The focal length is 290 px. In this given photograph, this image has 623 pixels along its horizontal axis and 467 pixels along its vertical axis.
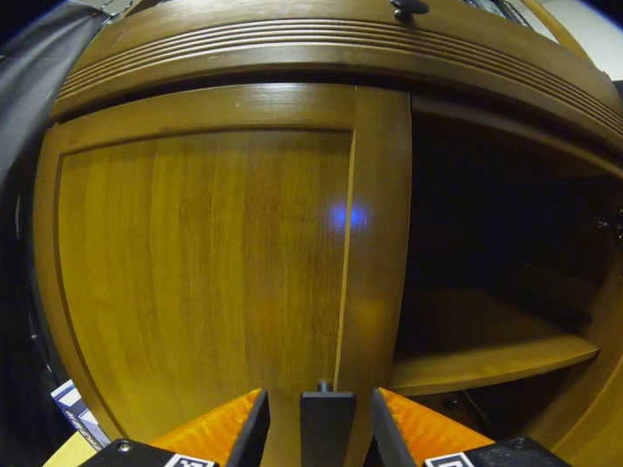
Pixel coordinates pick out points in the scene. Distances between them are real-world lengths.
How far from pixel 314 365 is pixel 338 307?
46 millimetres

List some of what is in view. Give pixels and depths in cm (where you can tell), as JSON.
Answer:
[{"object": "round knob", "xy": [410, 4]}, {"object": "shelf", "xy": [487, 356], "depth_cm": 18.4}, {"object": "wooden shoe cabinet", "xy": [338, 39]}]

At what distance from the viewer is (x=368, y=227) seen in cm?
14.6

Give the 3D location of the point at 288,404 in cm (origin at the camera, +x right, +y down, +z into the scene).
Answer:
(-1.7, 13.0, 15.7)

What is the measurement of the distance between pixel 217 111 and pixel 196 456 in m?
0.182

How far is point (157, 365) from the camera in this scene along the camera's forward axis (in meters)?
0.158

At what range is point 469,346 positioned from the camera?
206 millimetres

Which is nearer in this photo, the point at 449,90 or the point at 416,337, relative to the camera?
the point at 449,90

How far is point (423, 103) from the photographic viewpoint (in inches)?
5.54

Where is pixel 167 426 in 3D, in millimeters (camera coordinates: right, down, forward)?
(-128, 182, 164)

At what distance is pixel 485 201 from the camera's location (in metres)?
0.414

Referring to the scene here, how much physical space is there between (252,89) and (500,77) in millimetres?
152

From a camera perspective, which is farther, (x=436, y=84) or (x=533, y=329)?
(x=533, y=329)

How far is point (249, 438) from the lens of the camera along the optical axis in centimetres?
8.0

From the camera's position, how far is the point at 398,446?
0.068 metres

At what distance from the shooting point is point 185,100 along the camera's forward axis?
0.457ft

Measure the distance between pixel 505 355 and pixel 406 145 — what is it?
0.689 ft
